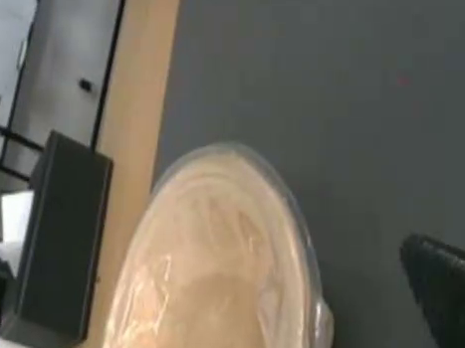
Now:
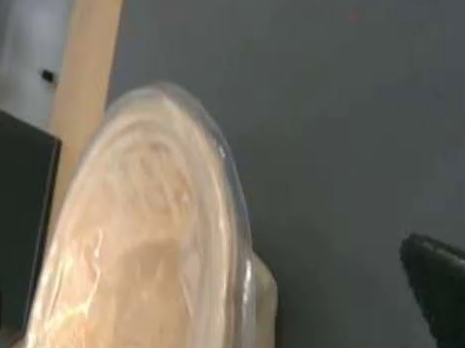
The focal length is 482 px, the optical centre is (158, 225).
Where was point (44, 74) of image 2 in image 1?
[82, 83]
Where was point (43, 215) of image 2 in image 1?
[97, 231]
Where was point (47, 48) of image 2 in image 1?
[84, 57]
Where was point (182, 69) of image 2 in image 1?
[237, 109]
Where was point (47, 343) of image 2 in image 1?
out of view
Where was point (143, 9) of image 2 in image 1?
[196, 47]
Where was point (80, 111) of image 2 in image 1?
[132, 135]
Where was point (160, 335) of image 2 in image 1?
out of view
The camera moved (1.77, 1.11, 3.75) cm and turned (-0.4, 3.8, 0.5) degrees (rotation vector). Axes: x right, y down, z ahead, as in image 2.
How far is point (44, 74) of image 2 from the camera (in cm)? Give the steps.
Same point in image 1: (82, 83)
Lens distortion: small, but non-square pixels can throw off triangulation
Depth by eye ≈ 286.9 cm
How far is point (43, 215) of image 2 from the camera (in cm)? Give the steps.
Same point in image 1: (97, 231)
Lens distortion: small
Corrected for the turn = (97, 231) rotated by (0.4, -3.8, -0.5) degrees = (64, 228)
Disparity in x = 64 - 43 = 21 px
Pixels from centre = 64 - 158 = -94 px
Depth = (focal length * move right - pixels from centre * move ahead) / disparity = (482 * 1.77 - (-94) * 3.75) / 21 = (853.14 - (-352.5)) / 21 = 1205.64 / 21 = 57.4 cm
